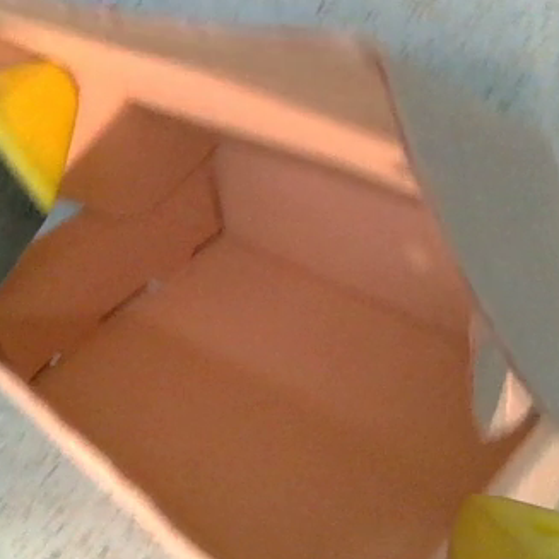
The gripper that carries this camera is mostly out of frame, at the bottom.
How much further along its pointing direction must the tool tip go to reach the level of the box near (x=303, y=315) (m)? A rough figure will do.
0.14 m

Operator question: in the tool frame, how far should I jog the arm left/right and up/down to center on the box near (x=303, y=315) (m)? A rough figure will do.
right 0.03 m and down 0.04 m

